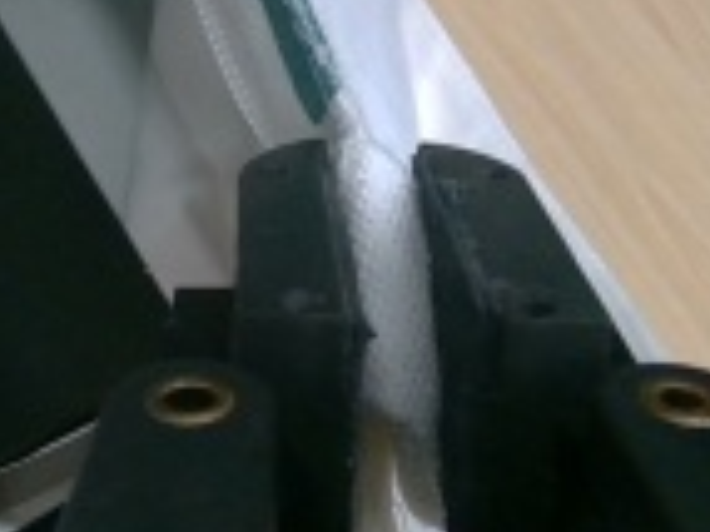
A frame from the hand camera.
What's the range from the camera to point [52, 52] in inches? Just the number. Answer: 10.7
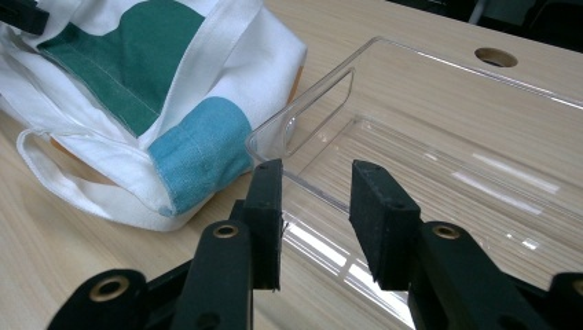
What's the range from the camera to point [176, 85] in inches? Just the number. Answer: 7.4
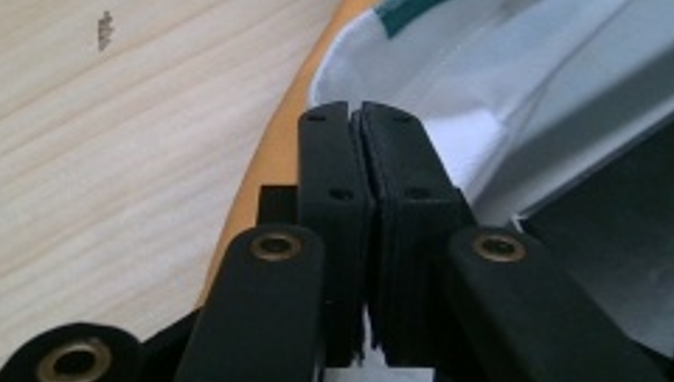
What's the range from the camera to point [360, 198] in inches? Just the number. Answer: 3.4
